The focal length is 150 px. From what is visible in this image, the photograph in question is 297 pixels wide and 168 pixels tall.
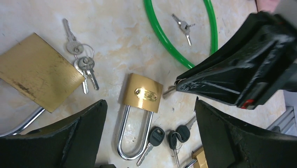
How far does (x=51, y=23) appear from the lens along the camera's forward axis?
169mm

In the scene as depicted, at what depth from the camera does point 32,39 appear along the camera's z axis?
0.476ft

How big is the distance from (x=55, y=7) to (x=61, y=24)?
2.0 cm

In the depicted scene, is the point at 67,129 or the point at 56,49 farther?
the point at 56,49

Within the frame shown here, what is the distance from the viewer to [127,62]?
21.9 cm

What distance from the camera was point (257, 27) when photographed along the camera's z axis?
0.501 ft

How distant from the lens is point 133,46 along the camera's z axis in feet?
0.74

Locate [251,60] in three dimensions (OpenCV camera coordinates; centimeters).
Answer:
(10.1, -2.4, 15.2)

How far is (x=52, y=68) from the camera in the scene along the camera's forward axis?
15.2 cm

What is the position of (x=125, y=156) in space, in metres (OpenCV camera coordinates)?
(-0.034, 0.100, 0.206)

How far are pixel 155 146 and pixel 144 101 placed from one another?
0.08m

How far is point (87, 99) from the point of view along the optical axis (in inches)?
7.27

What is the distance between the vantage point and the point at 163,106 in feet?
0.82

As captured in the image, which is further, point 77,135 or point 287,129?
point 287,129

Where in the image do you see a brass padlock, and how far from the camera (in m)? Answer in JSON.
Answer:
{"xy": [143, 94], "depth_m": 0.211}

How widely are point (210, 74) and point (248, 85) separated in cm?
4.3

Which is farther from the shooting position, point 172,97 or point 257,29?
point 172,97

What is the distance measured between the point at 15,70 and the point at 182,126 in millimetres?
238
